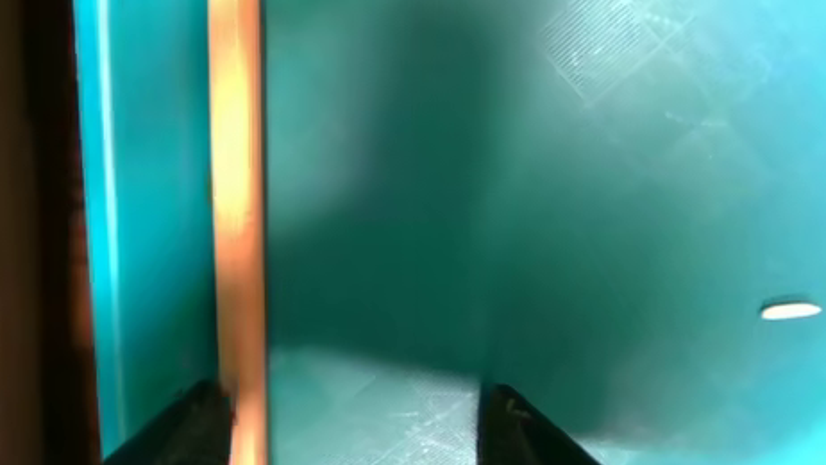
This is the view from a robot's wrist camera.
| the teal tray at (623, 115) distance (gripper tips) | 6.2 cm |
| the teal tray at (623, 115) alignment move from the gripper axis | 4.0 cm right and 4.7 cm up |
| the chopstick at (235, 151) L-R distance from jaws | 1.8 cm left |
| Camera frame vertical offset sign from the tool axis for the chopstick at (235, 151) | up |
